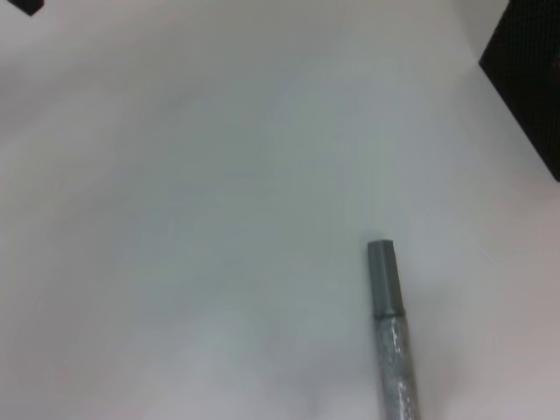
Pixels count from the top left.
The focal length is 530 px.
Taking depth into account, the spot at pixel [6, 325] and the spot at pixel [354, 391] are 6.3 inches apart.
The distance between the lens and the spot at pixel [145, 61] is 11.1 inches.
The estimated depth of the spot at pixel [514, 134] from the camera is 10.1 inches.
